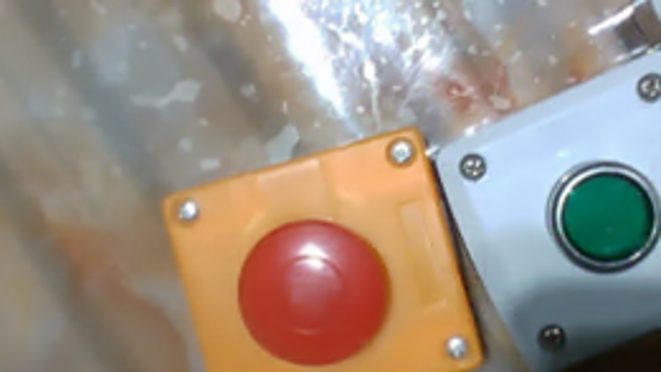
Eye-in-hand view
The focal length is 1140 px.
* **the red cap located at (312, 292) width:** 4.0 centimetres
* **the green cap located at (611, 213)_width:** 2.6 centimetres
